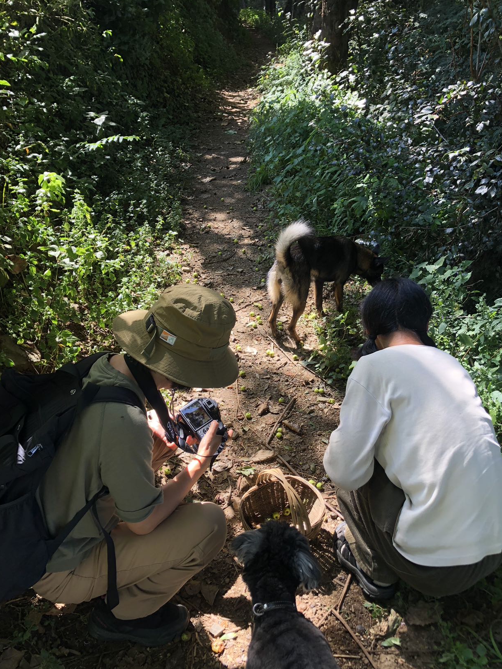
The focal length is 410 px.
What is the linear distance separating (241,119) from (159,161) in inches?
185

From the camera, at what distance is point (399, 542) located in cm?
194

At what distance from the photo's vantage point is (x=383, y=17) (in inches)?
300

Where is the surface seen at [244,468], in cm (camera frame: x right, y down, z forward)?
(-5, 111, 337)

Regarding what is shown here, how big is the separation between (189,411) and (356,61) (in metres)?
8.28

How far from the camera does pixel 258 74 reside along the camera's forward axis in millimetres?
15071

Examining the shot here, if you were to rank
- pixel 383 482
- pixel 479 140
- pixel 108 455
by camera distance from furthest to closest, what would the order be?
pixel 479 140, pixel 383 482, pixel 108 455

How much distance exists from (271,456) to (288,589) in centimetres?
145

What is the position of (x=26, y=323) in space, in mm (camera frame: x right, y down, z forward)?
(-1859, -88, 3378)

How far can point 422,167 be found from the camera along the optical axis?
4764 millimetres

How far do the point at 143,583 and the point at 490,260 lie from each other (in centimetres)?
469

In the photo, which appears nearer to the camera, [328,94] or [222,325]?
[222,325]

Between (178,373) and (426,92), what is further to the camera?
(426,92)

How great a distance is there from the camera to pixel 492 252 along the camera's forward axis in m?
4.58

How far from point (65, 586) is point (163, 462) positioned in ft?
2.80

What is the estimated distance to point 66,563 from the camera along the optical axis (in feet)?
6.06

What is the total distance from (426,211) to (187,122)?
7858 mm

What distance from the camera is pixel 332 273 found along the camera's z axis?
4661 mm

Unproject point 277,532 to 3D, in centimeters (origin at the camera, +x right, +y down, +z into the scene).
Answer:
(14, 103, 209)

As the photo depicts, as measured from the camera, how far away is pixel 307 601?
2548mm

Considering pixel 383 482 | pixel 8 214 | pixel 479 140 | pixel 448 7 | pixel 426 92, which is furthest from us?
pixel 448 7

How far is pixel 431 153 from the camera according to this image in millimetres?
4678

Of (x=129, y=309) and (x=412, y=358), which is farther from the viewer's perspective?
(x=129, y=309)
